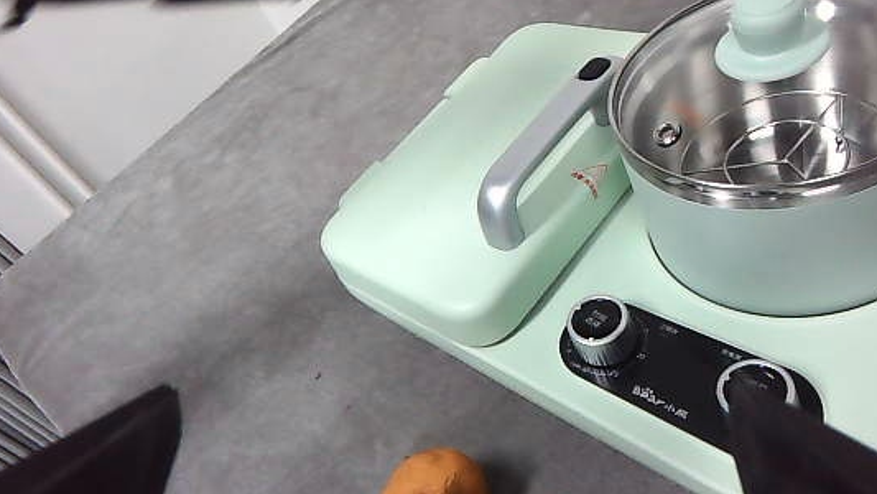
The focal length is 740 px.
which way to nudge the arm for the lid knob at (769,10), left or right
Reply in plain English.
The lid knob at (769,10) lies to the gripper's right.

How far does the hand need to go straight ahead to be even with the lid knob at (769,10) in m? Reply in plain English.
The lid knob at (769,10) lies ahead of the gripper tips, along the gripper axis, by 0.231 metres.

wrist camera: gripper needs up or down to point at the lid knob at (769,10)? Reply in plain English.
In this camera frame, the fingers aim at the lid knob at (769,10) once they move up.

